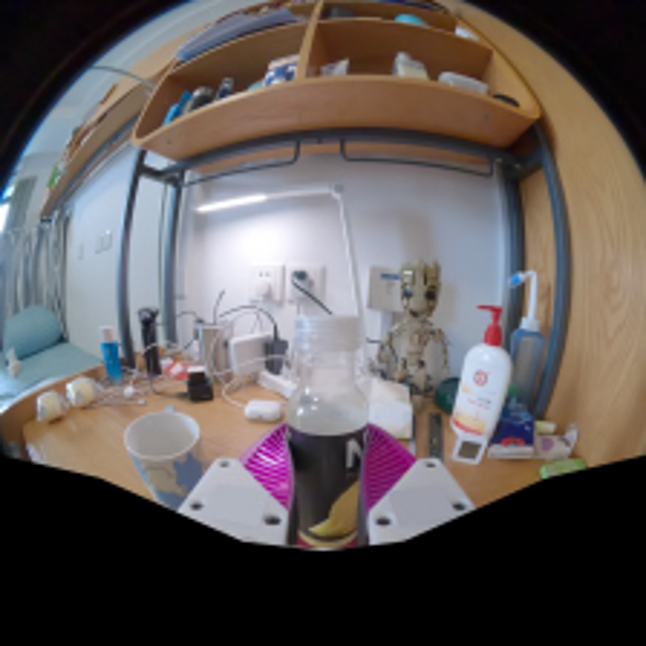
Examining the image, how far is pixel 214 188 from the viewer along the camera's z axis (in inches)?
22.29

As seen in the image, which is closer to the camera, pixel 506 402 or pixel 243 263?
pixel 506 402

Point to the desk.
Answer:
(87,448)

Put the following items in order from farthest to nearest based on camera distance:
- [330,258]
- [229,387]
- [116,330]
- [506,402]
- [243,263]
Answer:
[116,330] > [243,263] > [330,258] > [229,387] > [506,402]

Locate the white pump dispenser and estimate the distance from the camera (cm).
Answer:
(480, 387), 28.7 cm

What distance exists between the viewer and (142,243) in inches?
25.05

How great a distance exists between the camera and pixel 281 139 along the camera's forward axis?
390 mm

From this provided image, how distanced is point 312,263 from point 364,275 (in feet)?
0.382

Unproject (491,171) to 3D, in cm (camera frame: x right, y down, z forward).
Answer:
(32.5, -29.2, 33.7)

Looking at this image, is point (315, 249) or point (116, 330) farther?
point (116, 330)

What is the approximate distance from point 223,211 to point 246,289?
22.0cm

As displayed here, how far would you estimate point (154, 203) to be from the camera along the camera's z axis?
1.975ft

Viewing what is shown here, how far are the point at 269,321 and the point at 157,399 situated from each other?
0.312 metres

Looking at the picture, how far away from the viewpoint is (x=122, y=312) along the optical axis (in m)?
0.435

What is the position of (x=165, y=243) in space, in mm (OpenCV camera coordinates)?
(-446, -219, 580)

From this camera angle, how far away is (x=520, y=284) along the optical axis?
1.339 ft

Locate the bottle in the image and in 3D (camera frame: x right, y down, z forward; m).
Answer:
(327, 434), at (0.001, 0.051, 0.106)

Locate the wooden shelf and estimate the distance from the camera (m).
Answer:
[333,111], 0.313 m

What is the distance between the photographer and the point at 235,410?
392 millimetres

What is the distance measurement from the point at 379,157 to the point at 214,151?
0.366 m

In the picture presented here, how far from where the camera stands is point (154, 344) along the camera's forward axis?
1.488 feet
